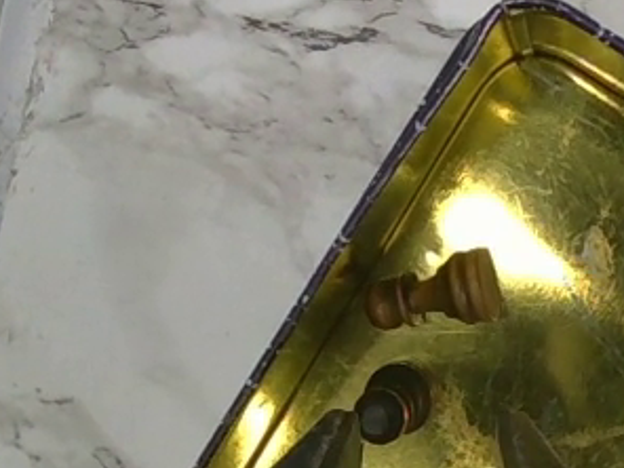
From this vantage point, how far off is the point at (414, 287) (cm)? Digits only. -> 19.2
Where along the depth axis is the point at (502, 112), counting from the camera (cm)? Digits only. -> 19.5
How far is the point at (342, 466) to the point at (285, 15) (cm)? Digits only. -> 12.3
The point at (502, 112) from the point at (509, 146), distance (cm)? Digits only. -> 0.7
which is deeper the point at (89, 28) or the point at (614, 260) -> point at (89, 28)
The point at (342, 466) or the point at (285, 15), which one's closer? -> point at (342, 466)
How far off is the point at (509, 146) from whoever took this picture (cm)? Digits only. -> 19.5
Using depth, how far is the point at (414, 287) from the point at (89, 28) (cm)? Digits only. -> 9.9
